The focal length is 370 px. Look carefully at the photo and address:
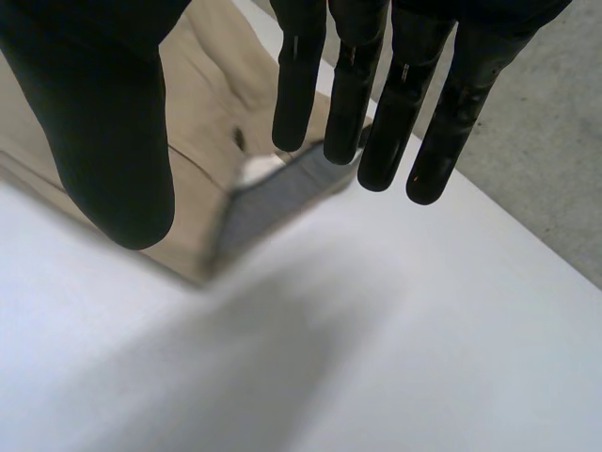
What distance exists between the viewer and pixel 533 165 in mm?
558

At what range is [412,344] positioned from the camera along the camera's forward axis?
12.95 inches

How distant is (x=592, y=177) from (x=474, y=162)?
15.8cm

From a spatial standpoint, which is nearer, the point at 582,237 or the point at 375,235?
the point at 375,235

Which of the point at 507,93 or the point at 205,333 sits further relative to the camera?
the point at 507,93

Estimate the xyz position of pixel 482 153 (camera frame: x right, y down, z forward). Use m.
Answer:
(0.300, -0.112, 0.600)

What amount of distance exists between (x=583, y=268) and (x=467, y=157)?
0.239m

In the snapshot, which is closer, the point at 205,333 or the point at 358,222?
the point at 205,333

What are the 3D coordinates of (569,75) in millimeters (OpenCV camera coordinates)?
(375, -203, 506)

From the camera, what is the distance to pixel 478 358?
34.6 cm

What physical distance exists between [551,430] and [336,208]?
28.0 cm

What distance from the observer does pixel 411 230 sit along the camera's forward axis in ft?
1.412

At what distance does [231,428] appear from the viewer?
23.4 cm

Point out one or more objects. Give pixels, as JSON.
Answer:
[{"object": "tan cloth", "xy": [216, 94]}]

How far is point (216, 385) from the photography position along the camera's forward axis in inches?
9.69

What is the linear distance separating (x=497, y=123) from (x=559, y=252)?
8.71 inches

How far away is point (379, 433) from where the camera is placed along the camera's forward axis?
26.6 centimetres

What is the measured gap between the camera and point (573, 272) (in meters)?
0.539
